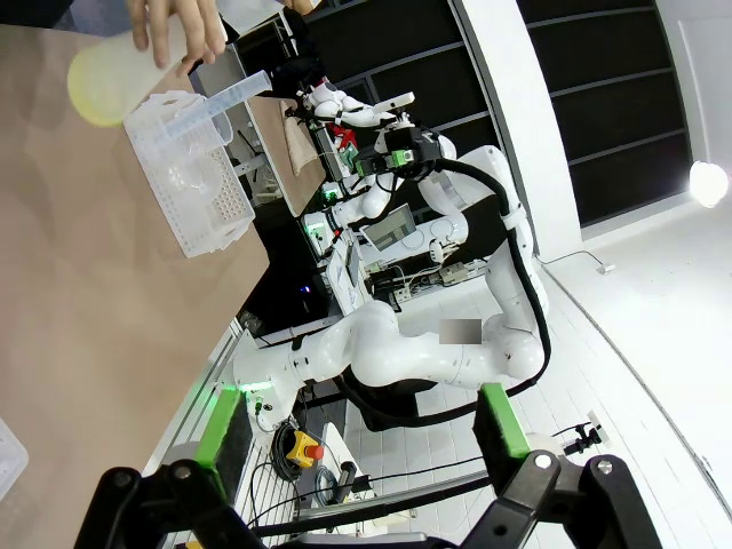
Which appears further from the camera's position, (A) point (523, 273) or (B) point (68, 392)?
(A) point (523, 273)

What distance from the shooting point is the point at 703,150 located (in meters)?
3.961

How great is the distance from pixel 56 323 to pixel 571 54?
530.3 centimetres

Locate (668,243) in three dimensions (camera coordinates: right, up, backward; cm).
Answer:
(352.2, 44.6, -387.6)

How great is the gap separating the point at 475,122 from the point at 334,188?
280.8 centimetres

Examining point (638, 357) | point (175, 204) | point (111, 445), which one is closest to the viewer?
point (111, 445)

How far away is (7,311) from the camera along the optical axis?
29.1 centimetres

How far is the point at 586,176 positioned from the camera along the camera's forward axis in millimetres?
4564

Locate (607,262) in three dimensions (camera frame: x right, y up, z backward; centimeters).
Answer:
(275.1, 21.5, -413.0)

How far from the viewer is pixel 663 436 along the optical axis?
206.6 centimetres

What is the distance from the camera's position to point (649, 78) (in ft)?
12.864

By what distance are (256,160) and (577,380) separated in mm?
2795

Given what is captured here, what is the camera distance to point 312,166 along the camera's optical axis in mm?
2534

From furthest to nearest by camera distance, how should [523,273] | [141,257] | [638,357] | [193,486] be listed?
1. [638,357]
2. [523,273]
3. [141,257]
4. [193,486]

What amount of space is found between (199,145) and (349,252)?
1.881 m

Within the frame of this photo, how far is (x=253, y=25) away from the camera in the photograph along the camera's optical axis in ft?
6.727

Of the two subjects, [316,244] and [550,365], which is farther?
[550,365]

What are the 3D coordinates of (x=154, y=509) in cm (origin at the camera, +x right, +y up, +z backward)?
(-5.4, -5.9, -8.5)

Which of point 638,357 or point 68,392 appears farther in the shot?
point 638,357

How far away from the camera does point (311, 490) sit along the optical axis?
3.305ft

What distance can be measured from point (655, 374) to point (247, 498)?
3021 millimetres

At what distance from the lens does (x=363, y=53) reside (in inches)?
173.76

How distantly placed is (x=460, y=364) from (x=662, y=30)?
572.4 centimetres
